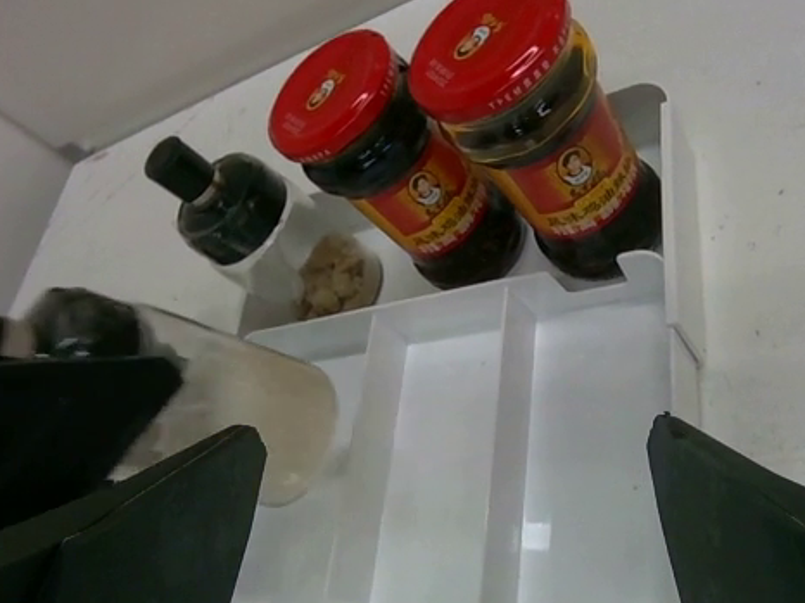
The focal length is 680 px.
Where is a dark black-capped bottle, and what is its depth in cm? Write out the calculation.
Location: (234, 196)
Edge pixels: (183, 236), (238, 154)
Size in the image = √((238 - 183)² + (236 - 154)²) = 99 px
Physical size ≈ 5.1 cm
Distance = focal length × physical size / size in the image = 680 × 5.1 / 99 = 35.0 cm
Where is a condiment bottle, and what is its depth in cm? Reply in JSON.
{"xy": [501, 69], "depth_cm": 23.2}
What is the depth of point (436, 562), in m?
0.319
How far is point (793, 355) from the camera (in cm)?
27.8
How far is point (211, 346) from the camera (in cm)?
23.7
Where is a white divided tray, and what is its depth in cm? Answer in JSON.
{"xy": [463, 593], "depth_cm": 30.5}
